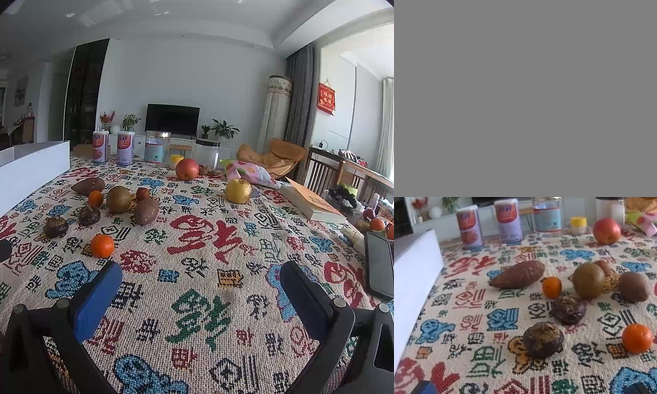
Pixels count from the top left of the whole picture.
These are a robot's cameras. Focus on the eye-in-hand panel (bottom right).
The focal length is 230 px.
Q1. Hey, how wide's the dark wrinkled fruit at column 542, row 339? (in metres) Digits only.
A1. 0.040

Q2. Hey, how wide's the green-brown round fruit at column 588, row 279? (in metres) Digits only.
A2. 0.046

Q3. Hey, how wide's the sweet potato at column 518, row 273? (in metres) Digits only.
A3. 0.040

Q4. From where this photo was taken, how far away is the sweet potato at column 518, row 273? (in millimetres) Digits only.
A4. 352

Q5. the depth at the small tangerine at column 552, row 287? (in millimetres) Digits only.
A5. 312

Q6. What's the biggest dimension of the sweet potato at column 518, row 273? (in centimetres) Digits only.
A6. 9.2

